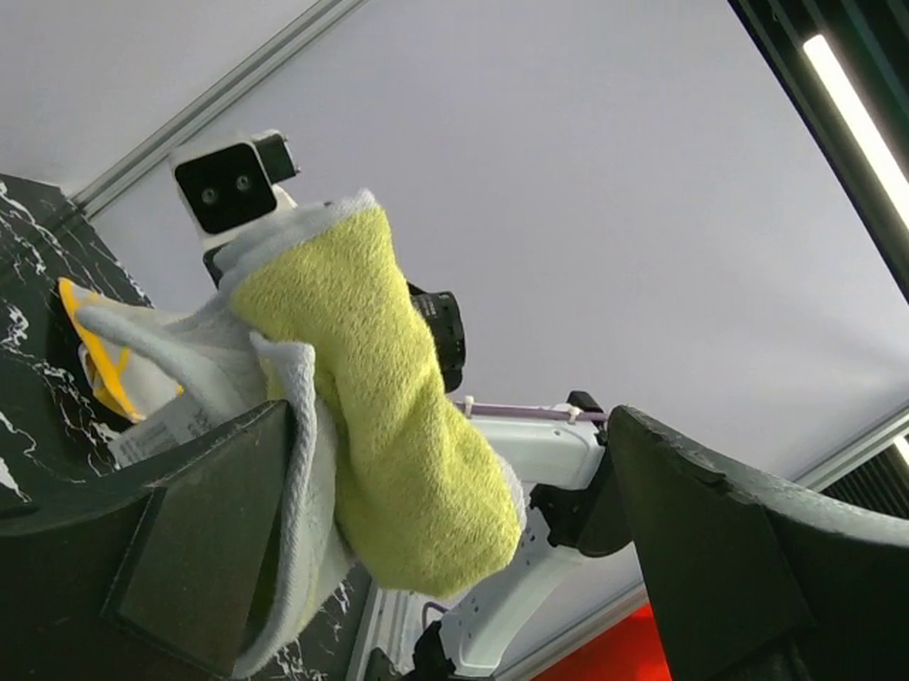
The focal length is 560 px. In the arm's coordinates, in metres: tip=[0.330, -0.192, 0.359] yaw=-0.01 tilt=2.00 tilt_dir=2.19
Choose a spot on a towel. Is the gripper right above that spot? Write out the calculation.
Towel: pixel (398, 426)
Spot straight below the gripper: (302, 527)
Error right in the image ~ -0.003 m
Error up in the image ~ 0.021 m
Image right, in the arm's axes = (cos(yaw), sin(yaw)) = (cos(-0.01), sin(-0.01)) = (1.000, -0.010)
Image up, in the arm's axes = (-sin(yaw), cos(yaw)) = (0.010, 1.000)
Move = error right * image right + error up * image up = -0.003 * (1.000, -0.010) + 0.021 * (0.010, 1.000) = (-0.003, 0.021) m
Target = tip + move = (0.330, -0.192) + (-0.003, 0.021) = (0.327, -0.171) m
Distance to move = sqrt((-0.003)**2 + 0.021**2) = 0.021 m
Lined up (within 0.02 m)? 0.021 >= 0.02, so no
